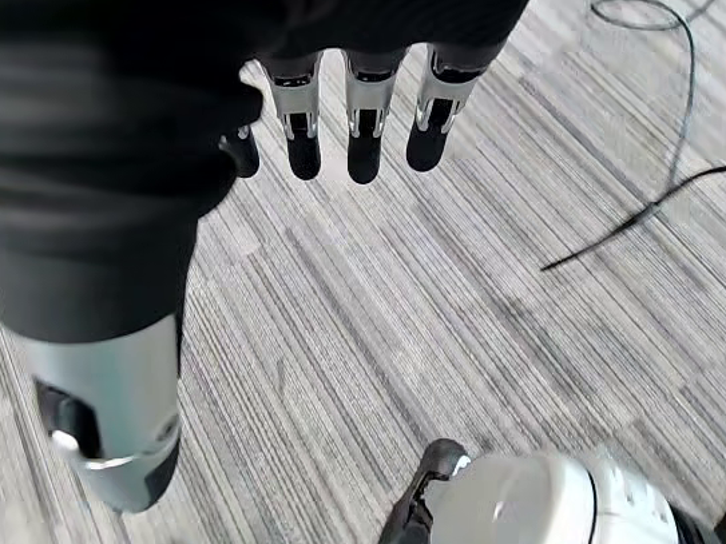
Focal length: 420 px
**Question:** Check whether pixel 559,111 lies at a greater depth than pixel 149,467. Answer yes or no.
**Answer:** yes

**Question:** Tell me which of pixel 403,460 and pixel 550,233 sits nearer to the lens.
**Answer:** pixel 403,460

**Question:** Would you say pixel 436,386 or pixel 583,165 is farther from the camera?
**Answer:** pixel 583,165

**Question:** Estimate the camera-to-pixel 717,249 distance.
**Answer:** 579 mm

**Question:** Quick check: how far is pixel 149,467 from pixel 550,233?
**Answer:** 609 mm

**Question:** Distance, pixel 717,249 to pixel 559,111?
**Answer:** 275 mm

